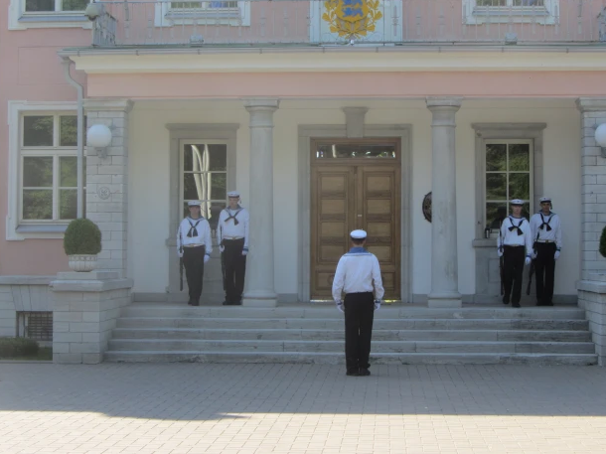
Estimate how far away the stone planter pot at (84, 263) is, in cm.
1461.7
